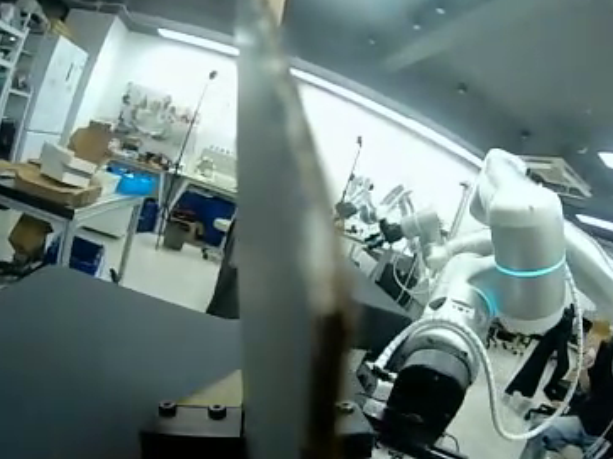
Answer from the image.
> Estimate the real-world distance between point (107, 176) and point (27, 73).
8.0 feet
> Which of the two, point (512, 355) or point (27, 73), is further from the camera?
point (512, 355)
> Quick one: point (438, 419) nearer the lens than point (512, 70)? Answer yes or no.
yes
> Work out how far point (110, 324) is from the camera's viewpoint.
1.7 feet
> Along the viewing direction, how far away is point (107, 176)?
5.2 feet
> Find the depth of point (139, 132).
14.1 feet
> Roughly how far is point (512, 355) from point (110, 324) in the actual scene?
17.6 feet
> Point (438, 419) from point (139, 132), distance?
16.1 feet
